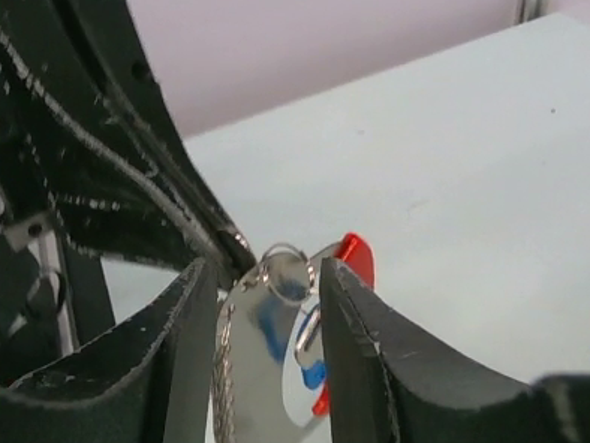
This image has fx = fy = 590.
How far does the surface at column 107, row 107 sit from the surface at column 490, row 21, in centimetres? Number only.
82.9
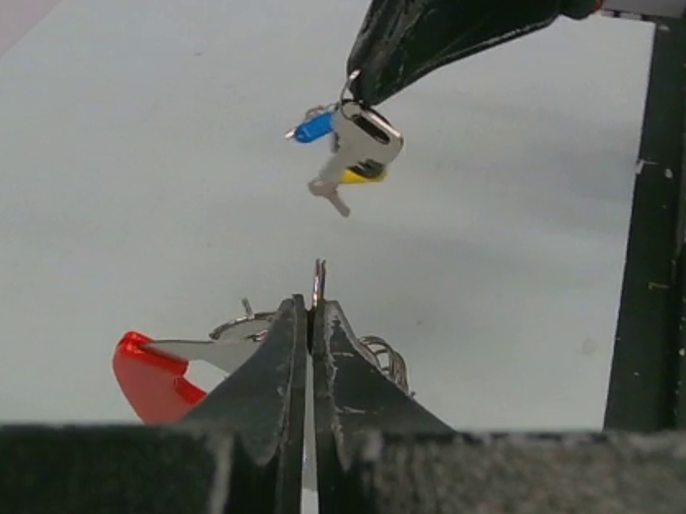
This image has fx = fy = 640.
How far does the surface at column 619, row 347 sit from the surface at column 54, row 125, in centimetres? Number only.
57.2
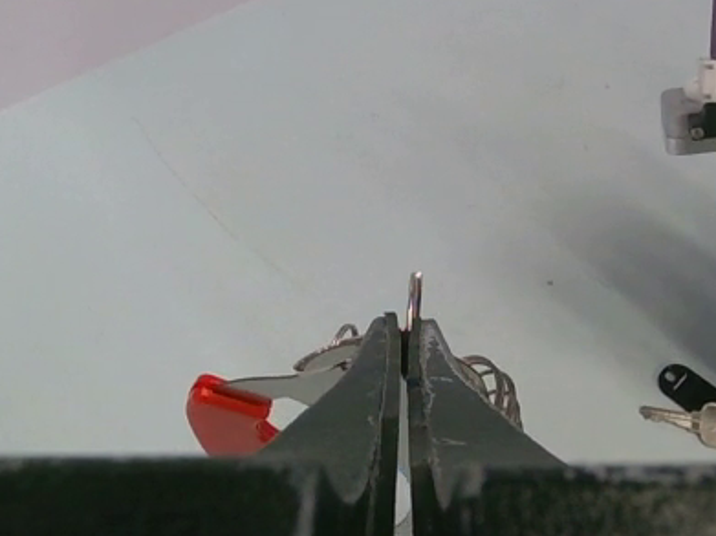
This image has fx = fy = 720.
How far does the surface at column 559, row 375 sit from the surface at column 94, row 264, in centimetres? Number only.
34.3
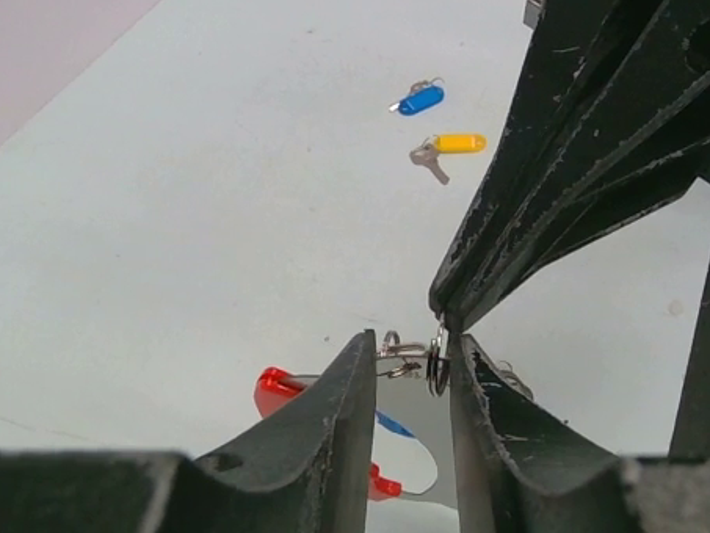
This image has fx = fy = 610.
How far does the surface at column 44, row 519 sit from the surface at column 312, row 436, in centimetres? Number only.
5.5
